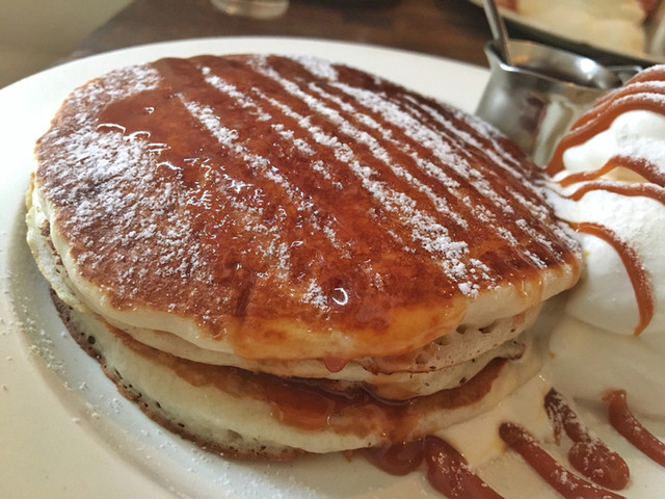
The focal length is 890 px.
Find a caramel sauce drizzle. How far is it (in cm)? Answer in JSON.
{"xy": [630, 266], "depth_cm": 23.5}
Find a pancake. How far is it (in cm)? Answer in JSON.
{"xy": [293, 250], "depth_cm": 21.3}
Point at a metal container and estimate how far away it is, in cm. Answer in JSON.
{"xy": [542, 94], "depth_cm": 31.5}
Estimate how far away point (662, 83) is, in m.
0.255
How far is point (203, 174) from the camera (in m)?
0.228
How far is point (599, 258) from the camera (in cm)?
24.1
